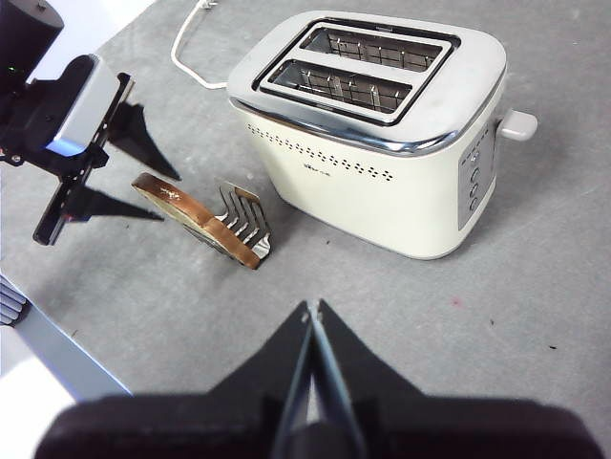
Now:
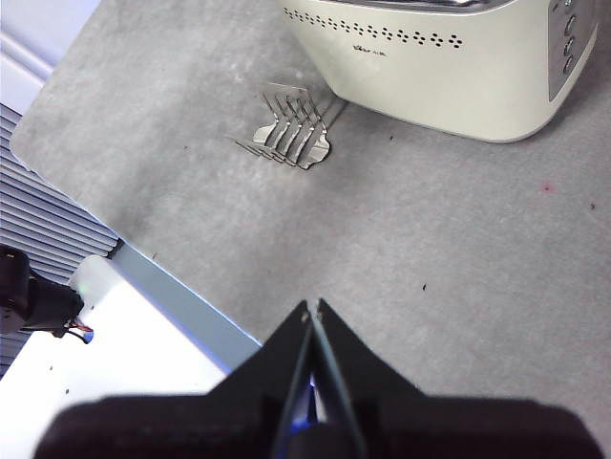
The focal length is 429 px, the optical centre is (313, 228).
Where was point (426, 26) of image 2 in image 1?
[365, 160]
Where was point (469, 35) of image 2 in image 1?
[398, 173]
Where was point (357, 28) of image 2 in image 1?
[309, 151]
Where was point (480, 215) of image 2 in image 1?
[400, 320]
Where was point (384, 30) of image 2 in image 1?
[331, 157]
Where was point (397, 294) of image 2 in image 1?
hidden
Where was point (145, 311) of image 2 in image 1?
[52, 393]
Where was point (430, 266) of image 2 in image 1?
hidden
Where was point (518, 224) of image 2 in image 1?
[432, 331]
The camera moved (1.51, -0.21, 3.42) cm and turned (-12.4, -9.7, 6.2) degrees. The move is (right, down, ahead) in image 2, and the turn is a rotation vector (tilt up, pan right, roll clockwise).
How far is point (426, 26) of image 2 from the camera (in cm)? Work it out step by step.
In image 1: (365, 160)
Lens distortion: small
Corrected for the turn = (365, 160) rotated by (12.4, 9.7, -6.2) degrees = (433, 45)
Parallax in y = 45 - 26 = 19 px
Pixels from centre = 45 - 228 = -183 px
Depth = (focal length * move down - pixels from centre * move ahead) / parallax = (429 * (-0.21) - (-183) * 3.42) / 19 = (-90.09 - (-625.86)) / 19 = 535.77 / 19 = 28.2 cm
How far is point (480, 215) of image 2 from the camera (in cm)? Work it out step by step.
In image 1: (400, 320)
Lens distortion: small
Corrected for the turn = (400, 320) rotated by (12.4, 9.7, -6.2) degrees = (481, 214)
Parallax in x = 481 - 480 = 1 px, too small to triangulate
Estimated depth ≈ 39.0 cm
